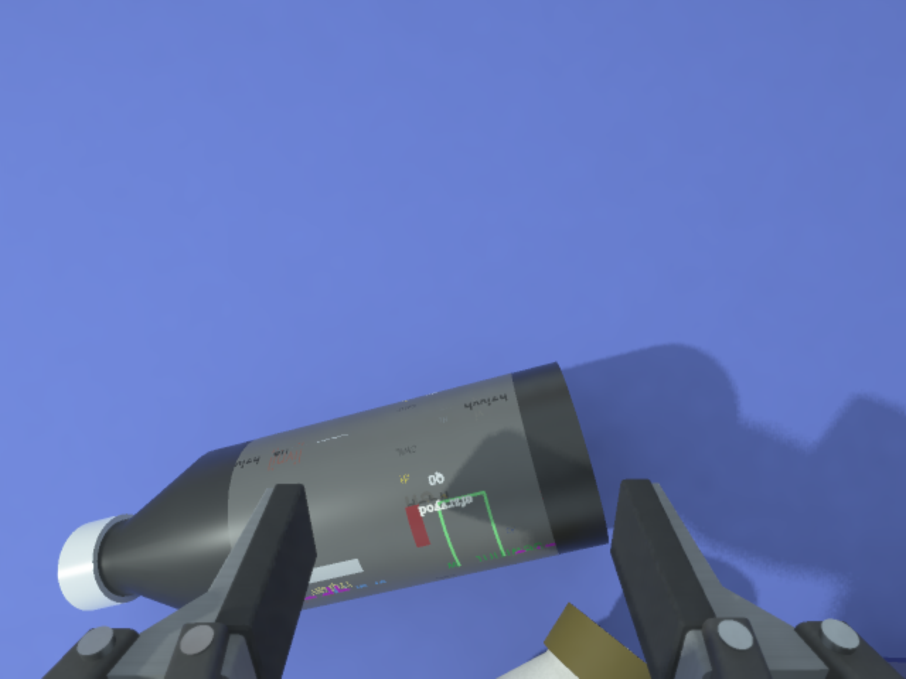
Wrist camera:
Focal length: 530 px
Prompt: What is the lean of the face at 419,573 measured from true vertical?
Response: 18°

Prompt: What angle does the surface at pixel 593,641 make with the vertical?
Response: 72°

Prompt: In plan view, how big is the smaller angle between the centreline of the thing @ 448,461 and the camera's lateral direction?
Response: 10°

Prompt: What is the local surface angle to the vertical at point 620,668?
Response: 76°

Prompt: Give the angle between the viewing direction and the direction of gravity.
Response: 30°

